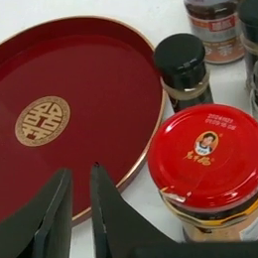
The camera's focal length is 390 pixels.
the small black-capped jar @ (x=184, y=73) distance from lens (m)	0.30
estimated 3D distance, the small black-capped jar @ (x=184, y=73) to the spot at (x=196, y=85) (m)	0.02
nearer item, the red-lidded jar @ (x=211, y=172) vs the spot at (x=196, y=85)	red-lidded jar @ (x=211, y=172)
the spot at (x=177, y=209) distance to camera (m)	0.22
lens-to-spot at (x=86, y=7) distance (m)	0.56
